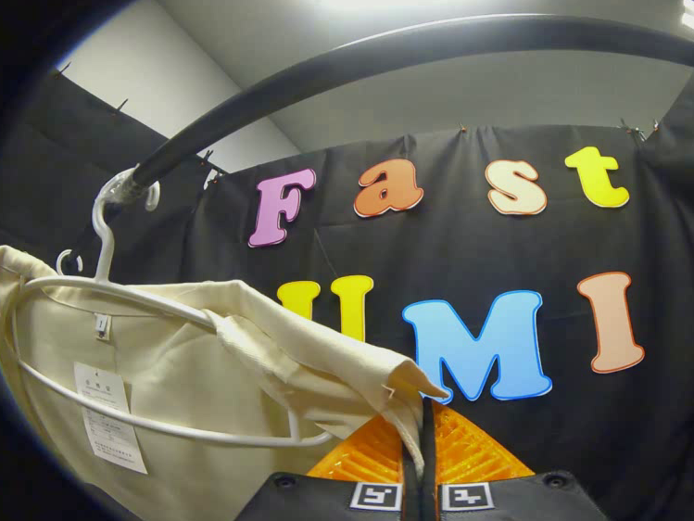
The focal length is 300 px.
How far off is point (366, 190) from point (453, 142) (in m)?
0.36

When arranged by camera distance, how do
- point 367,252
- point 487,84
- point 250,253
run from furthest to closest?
point 487,84 → point 250,253 → point 367,252

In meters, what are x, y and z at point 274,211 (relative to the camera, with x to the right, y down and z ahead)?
(-0.276, -0.203, 1.082)

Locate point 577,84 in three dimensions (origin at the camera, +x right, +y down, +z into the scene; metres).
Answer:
(1.579, -1.573, 1.338)

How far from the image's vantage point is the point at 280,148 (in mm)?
2533

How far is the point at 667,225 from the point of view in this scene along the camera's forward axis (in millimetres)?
433

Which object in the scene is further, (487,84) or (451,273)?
(487,84)

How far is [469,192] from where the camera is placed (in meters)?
0.78

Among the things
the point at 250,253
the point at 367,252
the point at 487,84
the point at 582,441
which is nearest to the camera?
the point at 582,441

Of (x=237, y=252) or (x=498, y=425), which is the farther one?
(x=237, y=252)

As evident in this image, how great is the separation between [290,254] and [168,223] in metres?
0.67

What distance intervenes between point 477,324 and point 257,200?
96.1 centimetres

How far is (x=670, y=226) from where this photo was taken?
1.393ft

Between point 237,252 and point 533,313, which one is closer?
point 533,313

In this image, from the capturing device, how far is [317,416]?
0.452 feet

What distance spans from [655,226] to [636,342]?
1.239 feet

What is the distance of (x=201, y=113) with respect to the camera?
1836 mm

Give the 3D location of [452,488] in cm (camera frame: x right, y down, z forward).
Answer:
(2.5, 7.5, 5.8)

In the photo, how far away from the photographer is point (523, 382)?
1.747ft

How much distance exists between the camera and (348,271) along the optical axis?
33.46 inches

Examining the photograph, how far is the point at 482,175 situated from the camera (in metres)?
0.79

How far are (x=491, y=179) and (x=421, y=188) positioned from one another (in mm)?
216

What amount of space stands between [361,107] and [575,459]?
2.65m
